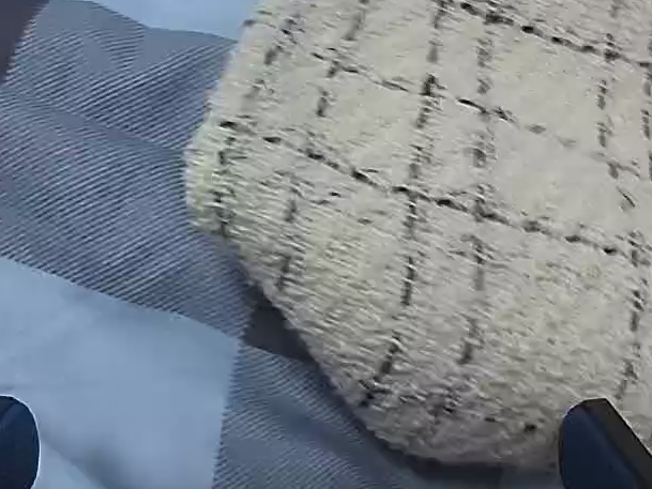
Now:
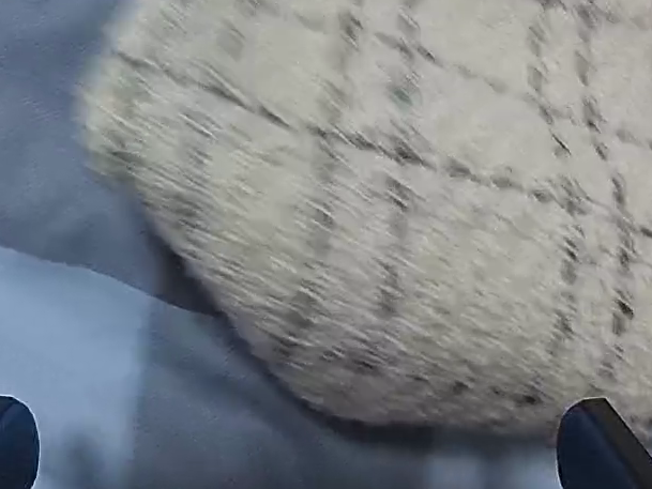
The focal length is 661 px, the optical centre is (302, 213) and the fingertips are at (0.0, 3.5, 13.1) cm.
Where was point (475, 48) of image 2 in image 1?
[547, 105]
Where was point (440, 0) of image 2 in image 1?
[512, 58]
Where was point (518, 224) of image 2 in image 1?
[587, 277]
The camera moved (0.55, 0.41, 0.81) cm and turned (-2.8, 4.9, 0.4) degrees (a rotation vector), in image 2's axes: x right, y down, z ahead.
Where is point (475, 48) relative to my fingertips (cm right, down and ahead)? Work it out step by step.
Same point in image 1: (547, 105)
Lens distortion: noticeable, but triangulation still works here
Corrected for the turn = (547, 105) rotated by (2.8, -4.9, -0.4) degrees = (486, 73)
Shift in y = 73 − 48 = 25 px
Pixels from centre = 73 − 213 = -140 px
Depth = (focal length × move down − pixels from centre × move ahead) / shift = (661 × 0.41 − (-140) × 0.81) / 25 = (271.01 − (-113.4)) / 25 = 384.41 / 25 = 15.4 cm
Right of the camera ≈ 4.2 cm
Down from the camera ≈ -4.0 cm
Offset = (right, down, depth) − fingertips = (4.2, -4.0, 15.4) − (0.0, 3.5, 13.1) = (4.2, -7.5, 2.3) cm
Is that point where the fingertips would close? no
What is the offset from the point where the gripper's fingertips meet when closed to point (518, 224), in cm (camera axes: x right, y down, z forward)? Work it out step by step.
Same point in image 1: (587, 277)
Lens distortion: too large to triangulate
Depth ≈ 12.4 cm
Right of the camera = (x − centre x) × depth / focal length = (518 − 302) × 12.4 / 661 = 4.1 cm
Down from the camera = (y − centre y) × depth / focal length = (224 − 213) × 12.4 / 661 = 0.2 cm
Offset = (right, down, depth) − fingertips = (4.1, 0.2, 12.4) − (0.0, 3.5, 13.1) = (4.1, -3.3, -0.7) cm
Is that point where the fingertips would close? no
